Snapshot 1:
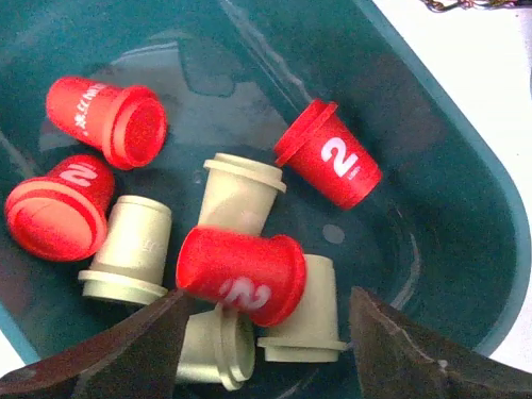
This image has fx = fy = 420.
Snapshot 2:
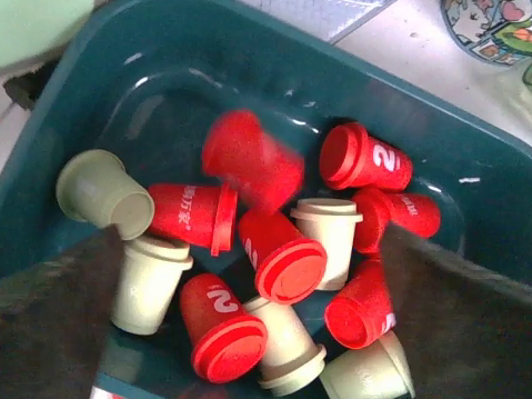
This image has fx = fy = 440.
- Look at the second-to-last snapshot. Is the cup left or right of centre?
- Left
